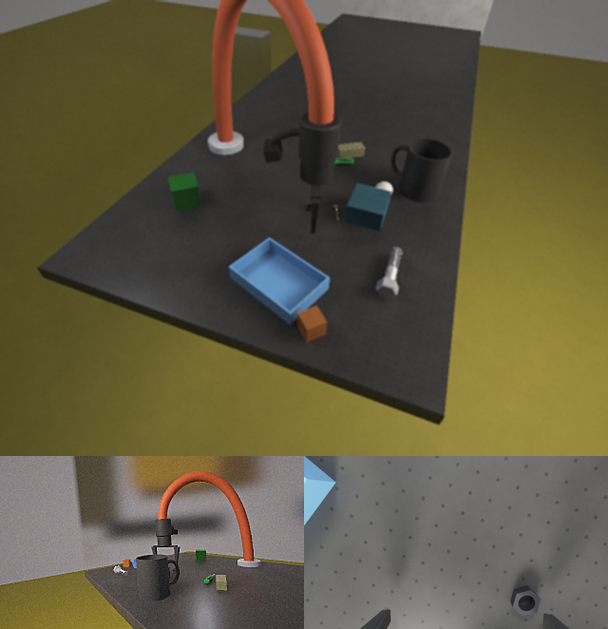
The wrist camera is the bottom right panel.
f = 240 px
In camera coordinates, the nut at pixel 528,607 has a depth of 159 millimeters.
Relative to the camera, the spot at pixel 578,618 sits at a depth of 164 millimeters.
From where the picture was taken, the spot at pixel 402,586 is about 163 millimeters away.
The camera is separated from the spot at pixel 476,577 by 160 millimeters.
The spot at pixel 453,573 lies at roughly 160 millimeters from the camera.
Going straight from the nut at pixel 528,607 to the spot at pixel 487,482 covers 85 millimeters.
